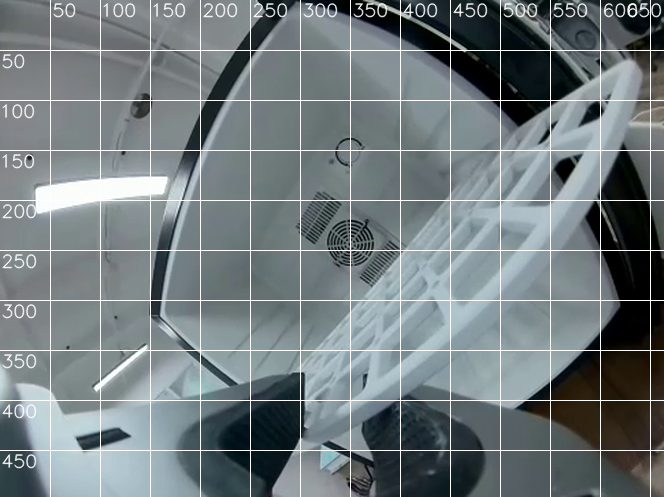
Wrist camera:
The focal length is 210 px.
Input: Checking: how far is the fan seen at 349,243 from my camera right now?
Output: The photo places the fan seen at 349,243 at a depth of 347 mm.
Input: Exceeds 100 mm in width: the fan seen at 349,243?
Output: No
